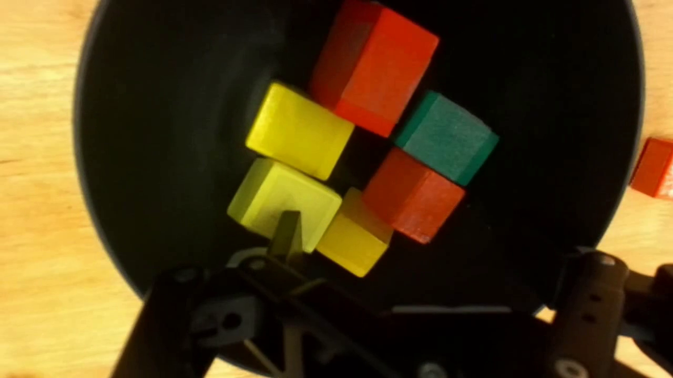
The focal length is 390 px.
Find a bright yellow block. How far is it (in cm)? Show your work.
Position in the image: (300, 129)
Edges: (258, 113), (339, 155)
Size in pixels = √((339 - 258)² + (155 - 113)²) = 91 px
Actual size ≈ 3.6 cm
Depth = focal length · actual size / size in pixels = 390 · 3.6 / 91 = 15.4 cm
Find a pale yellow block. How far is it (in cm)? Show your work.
Position in the image: (309, 197)
Edges: (242, 183), (326, 228)
Size in pixels = √((326 - 242)² + (228 - 183)²) = 95 px
Actual size ≈ 4.0 cm
Depth = focal length · actual size / size in pixels = 390 · 4.0 / 95 = 16.4 cm
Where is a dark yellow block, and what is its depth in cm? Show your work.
Position in the image: (349, 244)
Edges: (339, 264), (370, 214)
Size in pixels = √((370 - 339)² + (264 - 214)²) = 59 px
Actual size ≈ 2.6 cm
Depth = focal length · actual size / size in pixels = 390 · 2.6 / 59 = 17.2 cm
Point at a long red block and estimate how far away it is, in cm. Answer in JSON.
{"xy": [387, 68], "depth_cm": 13.4}
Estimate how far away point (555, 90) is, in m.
0.14
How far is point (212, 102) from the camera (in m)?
0.15
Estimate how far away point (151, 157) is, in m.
0.13
